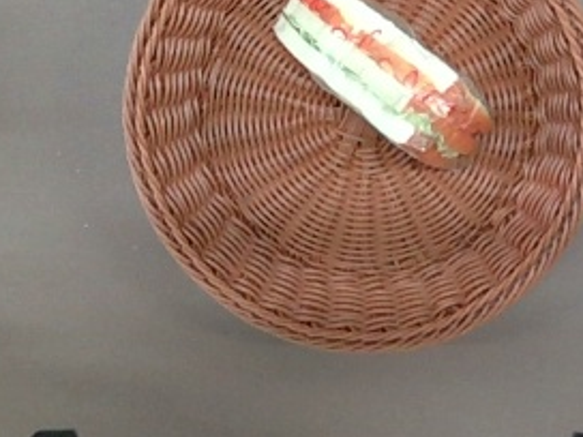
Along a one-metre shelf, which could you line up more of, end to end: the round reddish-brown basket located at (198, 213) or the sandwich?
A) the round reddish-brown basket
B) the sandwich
B)
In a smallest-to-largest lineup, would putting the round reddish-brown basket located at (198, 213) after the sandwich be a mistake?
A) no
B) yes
A)
